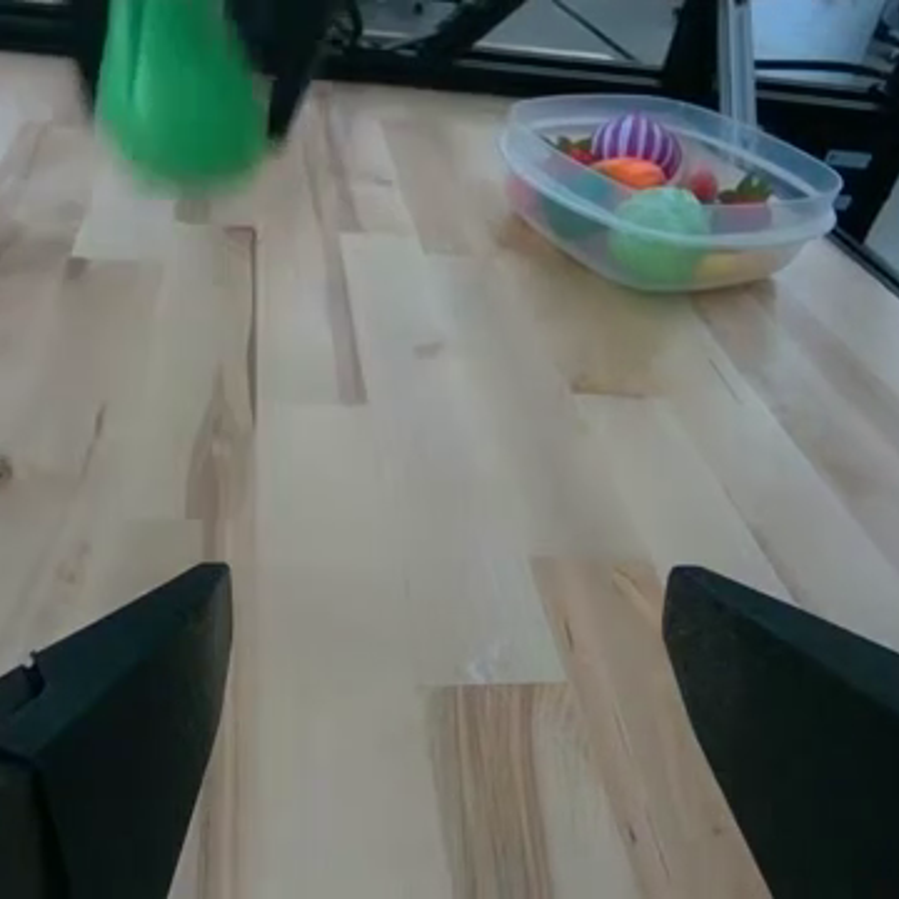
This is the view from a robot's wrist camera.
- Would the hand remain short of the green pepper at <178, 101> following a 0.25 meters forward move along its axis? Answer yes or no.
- No.
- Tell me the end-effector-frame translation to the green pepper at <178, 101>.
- Measured from the fingertips in the end effector's frame, the green pepper at <178, 101> lies 0.065 meters left, 0.072 meters up and 0.140 meters forward.
